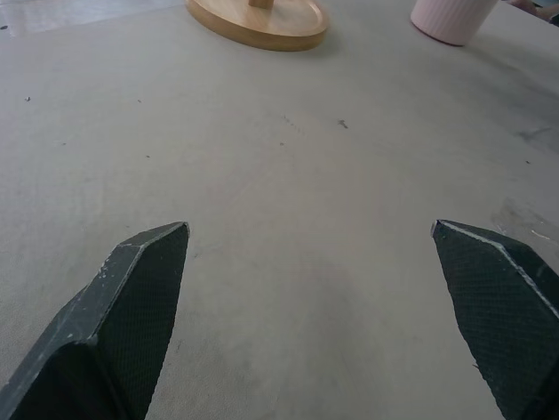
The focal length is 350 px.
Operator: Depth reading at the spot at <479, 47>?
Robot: 41.2cm.
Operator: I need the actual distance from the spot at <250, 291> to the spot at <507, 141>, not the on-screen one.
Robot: 25.1cm.
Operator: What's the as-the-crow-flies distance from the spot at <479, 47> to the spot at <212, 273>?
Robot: 43.6cm.
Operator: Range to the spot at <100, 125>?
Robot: 18.1cm.
